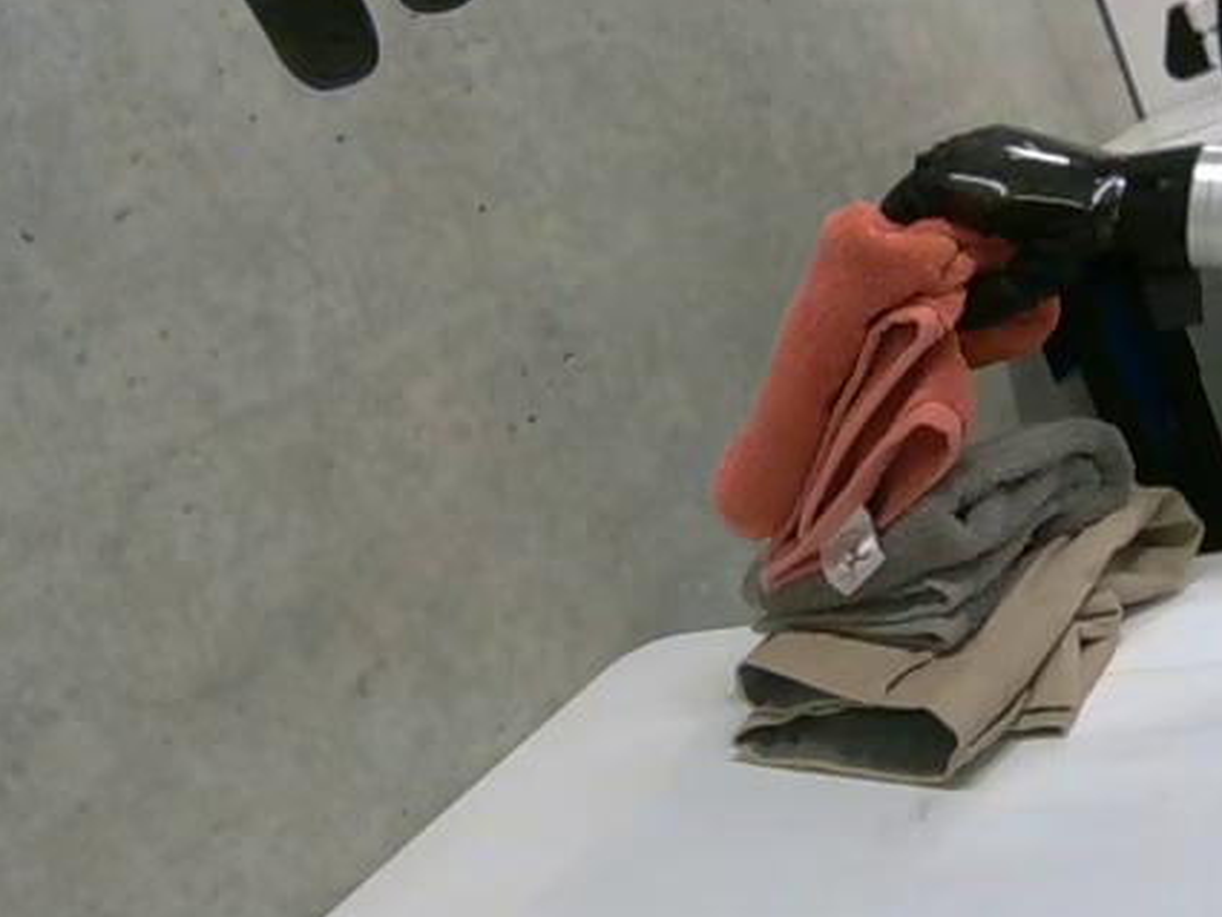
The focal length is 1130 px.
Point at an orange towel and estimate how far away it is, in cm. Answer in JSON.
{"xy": [864, 409], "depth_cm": 56.3}
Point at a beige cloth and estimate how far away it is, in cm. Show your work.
Position in the image: (849, 705)
Endpoints: (743, 755), (1189, 577)
Size in the image = sqrt((1189 - 743)^2 + (755 - 577)^2) = 480 px
True size ≈ 27.5 cm
Distance from the camera = focal length * true size / size in the image = 1130 * 27.5 / 480 = 64.7 cm
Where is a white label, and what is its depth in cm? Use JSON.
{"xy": [849, 553], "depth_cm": 58.7}
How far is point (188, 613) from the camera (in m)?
0.672
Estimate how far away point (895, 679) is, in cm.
57.3
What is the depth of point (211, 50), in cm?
77.6
